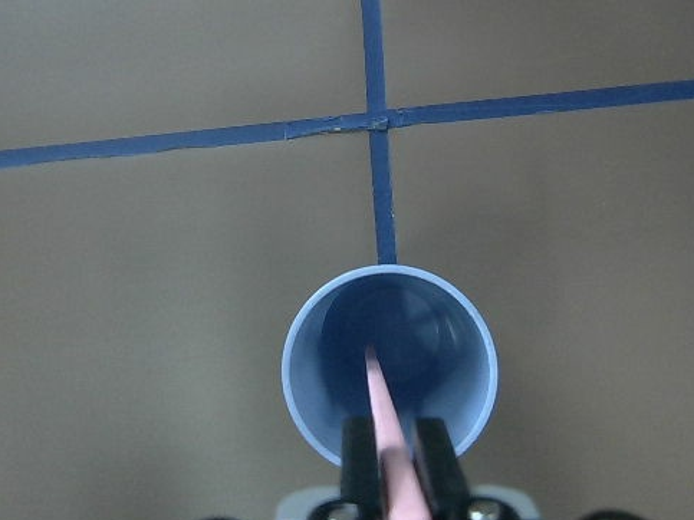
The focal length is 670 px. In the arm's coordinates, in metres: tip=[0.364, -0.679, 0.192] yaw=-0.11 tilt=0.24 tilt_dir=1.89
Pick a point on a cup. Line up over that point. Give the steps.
Cup: pixel (428, 333)
Spot straight below the gripper: (392, 458)
Error right in the picture ≈ 0.012 m
Error up in the picture ≈ 0.017 m
Picture right, in the arm's axes = (cos(yaw), sin(yaw)) = (cos(-0.11), sin(-0.11)) = (0.994, -0.110)
Picture up, in the arm's axes = (-sin(yaw), cos(yaw)) = (0.110, 0.994)
Move = error right × picture right + error up × picture up = 0.012 × (0.994, -0.110) + 0.017 × (0.110, 0.994) = (0.014, 0.016) m
New position = tip + move = (0.364, -0.679) + (0.014, 0.016) = (0.378, -0.663) m
Distance to move = √(0.014² + 0.016²) = 0.021 m
Lined up before the move (within 0.02 m)? 0.021 ≥ 0.02, so no
